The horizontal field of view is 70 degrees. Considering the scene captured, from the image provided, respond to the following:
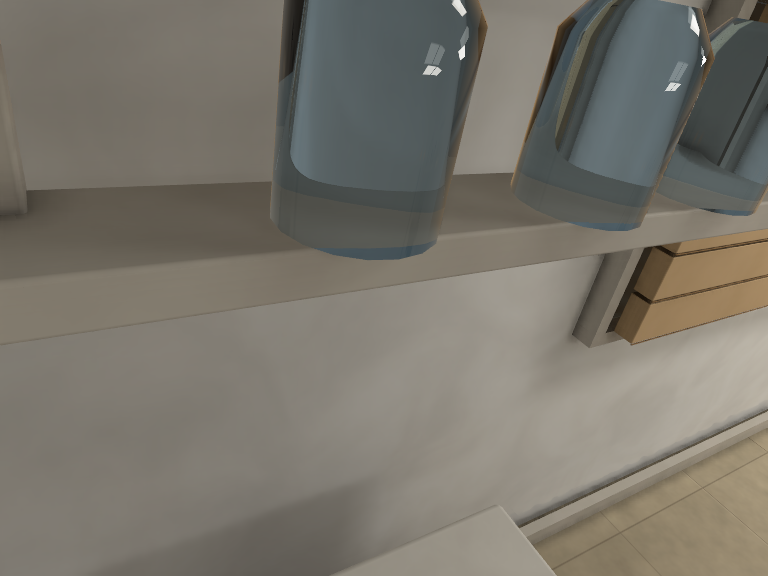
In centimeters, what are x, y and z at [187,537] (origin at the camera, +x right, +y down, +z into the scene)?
(-45.0, 57.1, 126.1)

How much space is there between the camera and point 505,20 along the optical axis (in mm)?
956

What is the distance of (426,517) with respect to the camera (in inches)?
70.74

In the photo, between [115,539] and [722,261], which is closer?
[115,539]

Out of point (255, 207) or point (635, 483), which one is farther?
point (635, 483)

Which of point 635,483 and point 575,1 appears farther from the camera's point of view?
point 635,483

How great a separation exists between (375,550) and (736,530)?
1.712 m

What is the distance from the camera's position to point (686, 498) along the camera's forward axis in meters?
2.512

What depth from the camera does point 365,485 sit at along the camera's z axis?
1.516m

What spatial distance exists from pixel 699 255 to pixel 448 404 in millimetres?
779

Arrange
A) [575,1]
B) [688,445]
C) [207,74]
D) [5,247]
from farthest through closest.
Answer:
[688,445], [575,1], [207,74], [5,247]

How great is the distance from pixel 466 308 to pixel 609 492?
1.518m

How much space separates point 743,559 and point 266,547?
2.029 meters

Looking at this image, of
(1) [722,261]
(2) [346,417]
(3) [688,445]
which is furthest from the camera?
(3) [688,445]

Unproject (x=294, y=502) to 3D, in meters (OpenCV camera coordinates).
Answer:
(-0.226, 0.543, 1.394)

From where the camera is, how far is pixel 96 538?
3.684 ft

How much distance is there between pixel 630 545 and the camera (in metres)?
2.244

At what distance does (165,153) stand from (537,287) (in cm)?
97.0

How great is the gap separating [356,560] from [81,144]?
4.807ft

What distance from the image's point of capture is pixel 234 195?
51.7 cm

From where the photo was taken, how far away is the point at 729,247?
5.051 ft

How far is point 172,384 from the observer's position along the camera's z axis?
1014mm

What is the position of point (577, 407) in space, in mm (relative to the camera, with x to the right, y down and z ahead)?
(676, 417, 1924)
